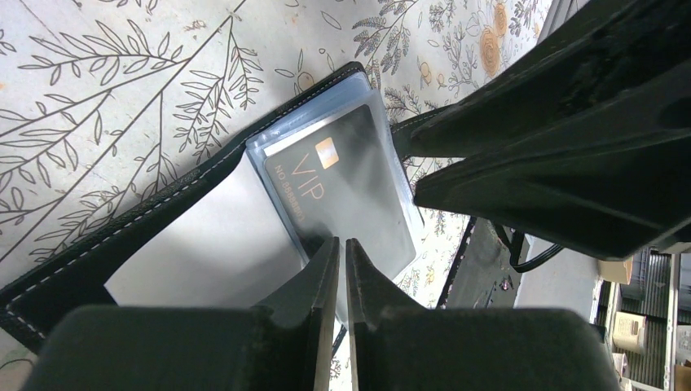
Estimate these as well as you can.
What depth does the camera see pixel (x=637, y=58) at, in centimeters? That's 12.0 cm.
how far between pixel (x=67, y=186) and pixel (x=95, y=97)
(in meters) 0.026 m or so.
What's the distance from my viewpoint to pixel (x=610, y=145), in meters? Around 0.094 m.
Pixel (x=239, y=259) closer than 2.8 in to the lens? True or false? false
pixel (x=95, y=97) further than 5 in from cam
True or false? false
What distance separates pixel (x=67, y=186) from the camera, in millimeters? The depth is 94 mm.
